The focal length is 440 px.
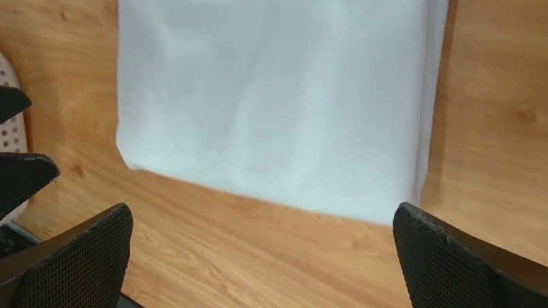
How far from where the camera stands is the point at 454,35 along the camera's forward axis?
210 millimetres

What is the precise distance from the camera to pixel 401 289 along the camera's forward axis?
26.3 cm

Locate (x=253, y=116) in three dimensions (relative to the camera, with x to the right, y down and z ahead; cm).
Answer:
(-1.2, -2.1, 25.1)

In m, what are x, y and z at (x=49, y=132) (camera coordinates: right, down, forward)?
(-0.221, -0.021, 0.427)

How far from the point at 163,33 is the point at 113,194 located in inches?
7.08

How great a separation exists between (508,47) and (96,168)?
342 mm

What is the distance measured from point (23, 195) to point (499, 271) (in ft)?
0.62

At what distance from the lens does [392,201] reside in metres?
0.22

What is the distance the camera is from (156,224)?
1.229ft

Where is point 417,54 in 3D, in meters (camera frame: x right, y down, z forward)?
(0.066, -0.045, 0.202)

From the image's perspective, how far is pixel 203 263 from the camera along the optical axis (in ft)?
1.16

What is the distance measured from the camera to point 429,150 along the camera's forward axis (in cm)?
23.1

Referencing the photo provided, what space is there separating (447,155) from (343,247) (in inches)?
3.51

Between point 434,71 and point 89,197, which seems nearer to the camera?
point 434,71

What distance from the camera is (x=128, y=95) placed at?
0.30 metres

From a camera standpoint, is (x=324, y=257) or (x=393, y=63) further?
(x=324, y=257)

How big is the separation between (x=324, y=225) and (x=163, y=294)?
0.639 ft

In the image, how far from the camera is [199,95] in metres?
0.27

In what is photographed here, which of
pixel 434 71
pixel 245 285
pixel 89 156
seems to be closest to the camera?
pixel 434 71

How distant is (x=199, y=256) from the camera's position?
13.99 inches

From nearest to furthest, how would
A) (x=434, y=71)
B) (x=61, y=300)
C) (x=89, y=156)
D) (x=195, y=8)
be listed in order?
1. (x=61, y=300)
2. (x=434, y=71)
3. (x=195, y=8)
4. (x=89, y=156)

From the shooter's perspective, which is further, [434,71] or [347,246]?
[347,246]

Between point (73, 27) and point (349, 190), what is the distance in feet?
0.91
